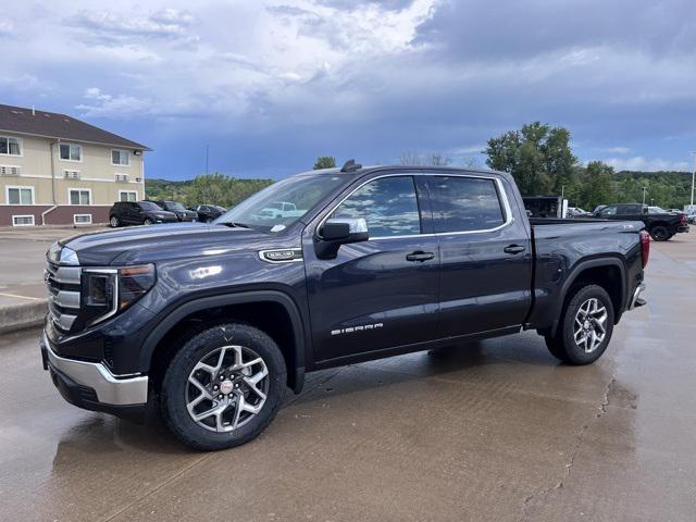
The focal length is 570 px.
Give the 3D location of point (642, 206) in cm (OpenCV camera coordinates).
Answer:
(1490, -278, 2894)

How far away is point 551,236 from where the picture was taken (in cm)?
527

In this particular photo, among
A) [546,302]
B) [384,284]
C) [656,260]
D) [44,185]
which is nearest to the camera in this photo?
[384,284]

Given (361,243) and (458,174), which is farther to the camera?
(458,174)

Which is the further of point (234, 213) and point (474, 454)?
point (234, 213)

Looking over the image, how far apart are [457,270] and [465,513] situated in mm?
2002

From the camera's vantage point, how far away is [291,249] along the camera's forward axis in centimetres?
385

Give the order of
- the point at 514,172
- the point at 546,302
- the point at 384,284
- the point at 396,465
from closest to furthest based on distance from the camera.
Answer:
1. the point at 396,465
2. the point at 384,284
3. the point at 546,302
4. the point at 514,172

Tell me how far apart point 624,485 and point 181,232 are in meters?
3.21

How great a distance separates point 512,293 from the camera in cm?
497

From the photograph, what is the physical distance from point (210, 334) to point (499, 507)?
196 cm

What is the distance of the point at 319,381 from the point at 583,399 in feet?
7.47

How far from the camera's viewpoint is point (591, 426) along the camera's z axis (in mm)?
4207

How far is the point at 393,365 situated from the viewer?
5703 mm

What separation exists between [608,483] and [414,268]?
189 centimetres

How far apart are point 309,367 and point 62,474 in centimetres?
166

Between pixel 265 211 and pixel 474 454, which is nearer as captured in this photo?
pixel 474 454

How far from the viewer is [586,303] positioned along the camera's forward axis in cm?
557

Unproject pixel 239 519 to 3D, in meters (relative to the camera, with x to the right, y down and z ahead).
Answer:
(-0.56, 1.34, 2.96)

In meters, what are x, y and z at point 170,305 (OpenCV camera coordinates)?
(-1.06, 0.26, 3.42)

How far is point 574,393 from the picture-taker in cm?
493

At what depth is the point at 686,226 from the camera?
27.7 meters

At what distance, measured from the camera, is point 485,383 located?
17.0ft
